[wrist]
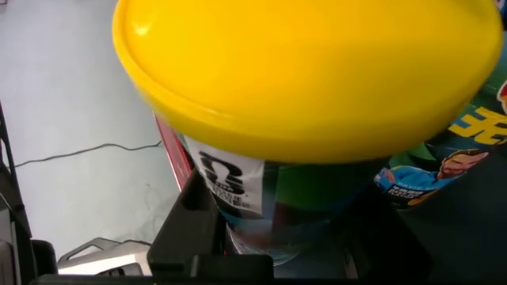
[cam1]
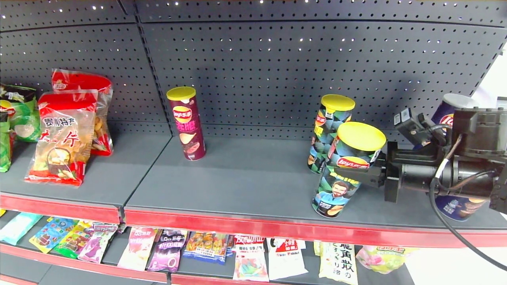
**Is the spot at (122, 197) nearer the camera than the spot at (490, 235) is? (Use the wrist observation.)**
no

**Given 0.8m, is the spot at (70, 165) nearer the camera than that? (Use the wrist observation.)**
no

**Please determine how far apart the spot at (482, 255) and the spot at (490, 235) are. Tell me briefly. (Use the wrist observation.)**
About 0.02m, straight-line.

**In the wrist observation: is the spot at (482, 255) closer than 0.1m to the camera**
no

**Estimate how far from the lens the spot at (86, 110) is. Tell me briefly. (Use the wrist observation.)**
1.43m or so.

